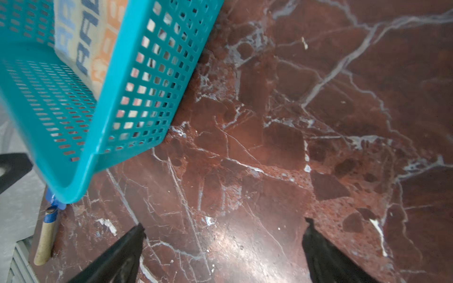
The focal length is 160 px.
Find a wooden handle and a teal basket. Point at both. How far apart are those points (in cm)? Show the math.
Wooden handle: pixel (46, 238), depth ~ 31.1 cm
Teal basket: pixel (69, 135), depth ~ 16.4 cm
Offset in the image plane ~ 26.0 cm
Depth offset = 31.1 - 16.4 = 14.7 cm
Distance = sqrt(offset in the image plane**2 + depth offset**2) = sqrt(26.0**2 + 14.7**2) = 29.9 cm
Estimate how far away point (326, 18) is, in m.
0.147
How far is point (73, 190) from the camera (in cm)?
11.6
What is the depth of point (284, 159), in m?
0.158
